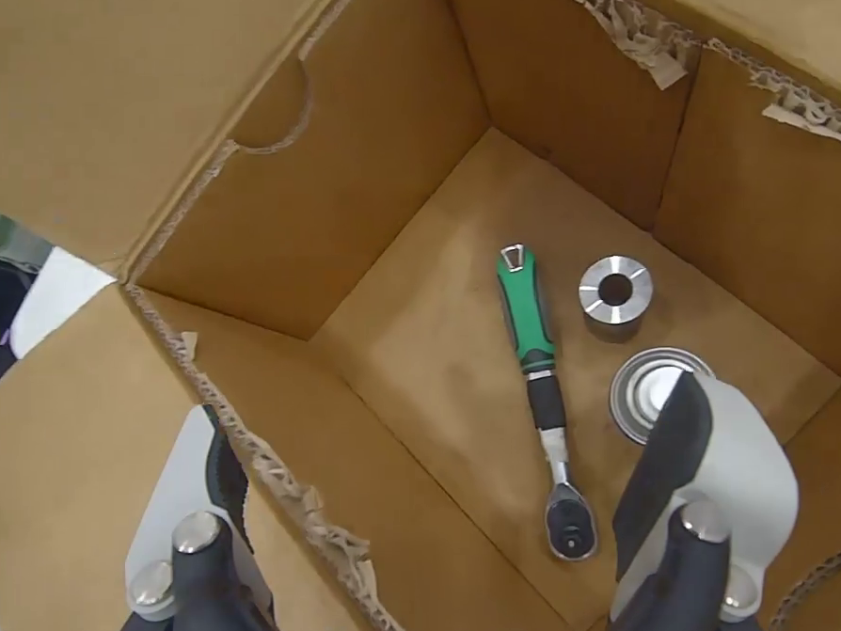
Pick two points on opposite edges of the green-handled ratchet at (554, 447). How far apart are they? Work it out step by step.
True size: about 19.5 cm
Opposite edges: (514, 245), (577, 560)
Apparent size = sqrt((577 - 514)^2 + (560 - 245)^2) = 321 px
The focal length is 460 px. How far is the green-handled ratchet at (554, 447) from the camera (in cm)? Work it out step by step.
Distance from the camera = focal length * true size / apparent size = 460 * 19.5 / 321 = 27.9 cm
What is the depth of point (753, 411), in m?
0.090
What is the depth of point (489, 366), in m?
0.313
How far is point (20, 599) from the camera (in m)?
0.176
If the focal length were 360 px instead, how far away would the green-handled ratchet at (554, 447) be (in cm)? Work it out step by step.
Distance from the camera = focal length * true size / apparent size = 360 * 19.5 / 321 = 21.9 cm
